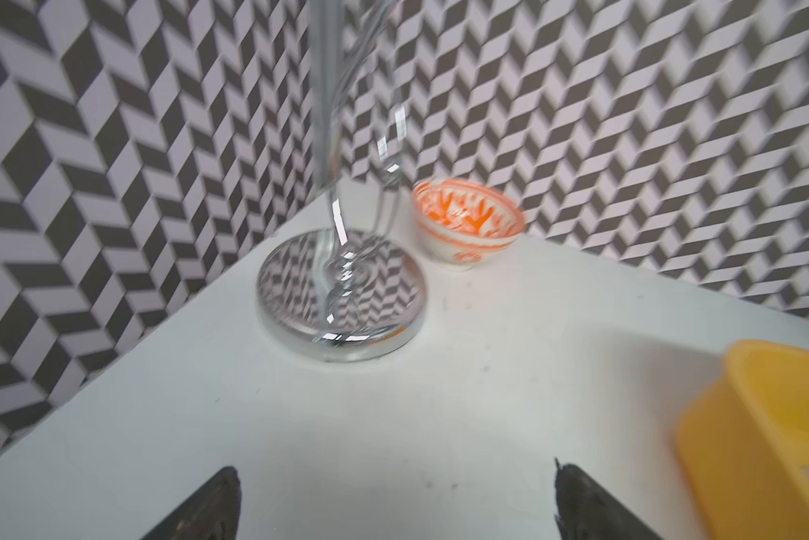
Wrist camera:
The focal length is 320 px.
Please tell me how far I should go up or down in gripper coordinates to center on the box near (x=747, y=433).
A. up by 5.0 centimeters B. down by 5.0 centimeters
B. down by 5.0 centimeters
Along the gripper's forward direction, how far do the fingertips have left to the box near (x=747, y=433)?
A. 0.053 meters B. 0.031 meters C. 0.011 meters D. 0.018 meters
A. 0.053 meters
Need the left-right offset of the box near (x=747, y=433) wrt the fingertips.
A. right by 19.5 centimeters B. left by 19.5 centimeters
A. right by 19.5 centimeters
